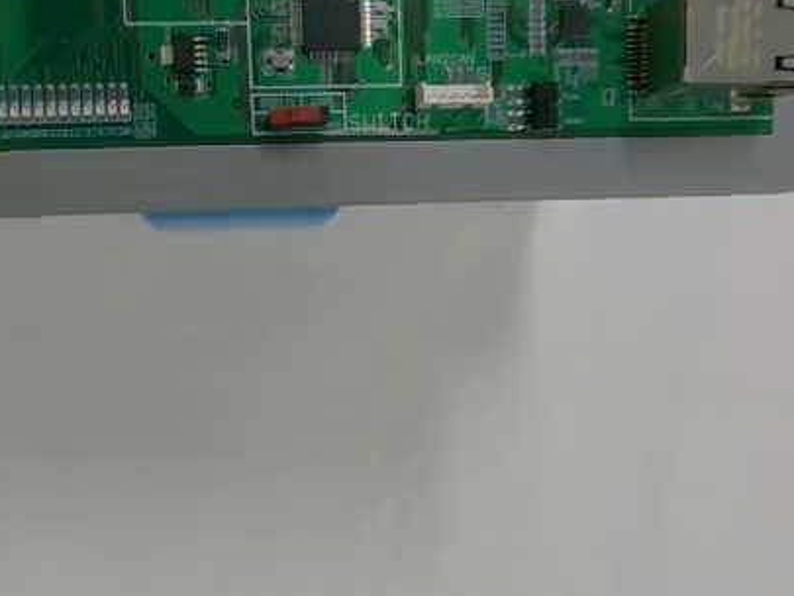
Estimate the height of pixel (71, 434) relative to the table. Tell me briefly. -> Its height is 0 millimeters.
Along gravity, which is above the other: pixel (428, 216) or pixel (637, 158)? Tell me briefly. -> Pixel (637, 158) is higher.
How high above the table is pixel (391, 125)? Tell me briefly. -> Its height is 140 millimeters.
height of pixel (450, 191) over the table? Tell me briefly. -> It's 138 millimeters up.
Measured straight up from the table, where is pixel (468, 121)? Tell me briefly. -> It's 139 millimeters up.
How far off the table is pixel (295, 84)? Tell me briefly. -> It's 141 millimeters up.
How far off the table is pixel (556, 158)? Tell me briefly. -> It's 138 millimeters up.
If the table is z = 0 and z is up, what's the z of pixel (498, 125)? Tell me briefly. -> Its height is 139 millimeters.
